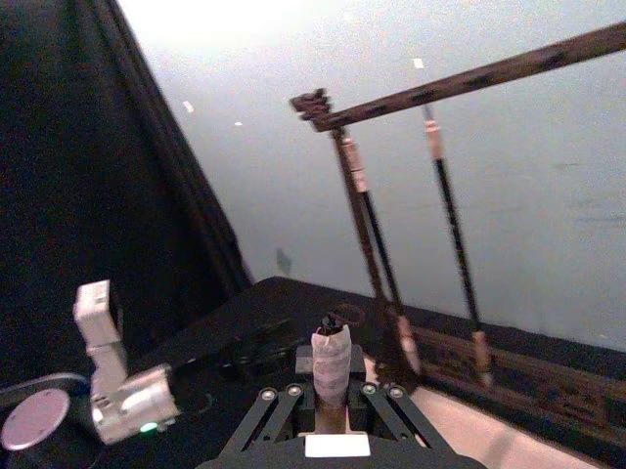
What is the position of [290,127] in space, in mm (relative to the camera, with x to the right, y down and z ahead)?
(-36, -188, 672)

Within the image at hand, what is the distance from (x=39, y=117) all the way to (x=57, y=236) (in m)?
0.253

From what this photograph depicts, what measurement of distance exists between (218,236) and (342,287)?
404mm

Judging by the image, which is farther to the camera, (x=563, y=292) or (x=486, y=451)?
(x=563, y=292)

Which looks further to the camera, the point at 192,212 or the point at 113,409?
the point at 192,212

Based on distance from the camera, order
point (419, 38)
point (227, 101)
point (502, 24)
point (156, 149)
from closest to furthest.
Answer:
point (502, 24) → point (419, 38) → point (227, 101) → point (156, 149)

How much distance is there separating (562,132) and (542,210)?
0.293 feet

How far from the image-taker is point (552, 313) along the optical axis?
0.469 m

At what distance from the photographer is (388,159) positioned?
0.545 meters

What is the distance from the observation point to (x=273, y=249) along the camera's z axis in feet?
3.031

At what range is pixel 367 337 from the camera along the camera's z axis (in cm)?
60.5

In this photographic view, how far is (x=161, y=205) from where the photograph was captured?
3.138 ft

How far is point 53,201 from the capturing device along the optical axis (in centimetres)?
81.6

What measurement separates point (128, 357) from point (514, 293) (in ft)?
2.740

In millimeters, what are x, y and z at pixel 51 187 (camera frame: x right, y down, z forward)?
(-553, -102, 813)

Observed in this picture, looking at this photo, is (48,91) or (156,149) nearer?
(48,91)

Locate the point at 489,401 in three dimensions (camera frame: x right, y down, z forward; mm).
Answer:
(196, 182, 418)

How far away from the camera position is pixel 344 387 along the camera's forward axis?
139 mm

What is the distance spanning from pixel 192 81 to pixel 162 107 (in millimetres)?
165

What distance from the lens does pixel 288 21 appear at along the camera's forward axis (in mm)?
557

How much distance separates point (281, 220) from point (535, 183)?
0.524 m

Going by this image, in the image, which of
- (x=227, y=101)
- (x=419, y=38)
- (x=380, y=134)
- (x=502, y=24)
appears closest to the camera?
(x=502, y=24)

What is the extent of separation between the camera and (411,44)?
44.0 cm
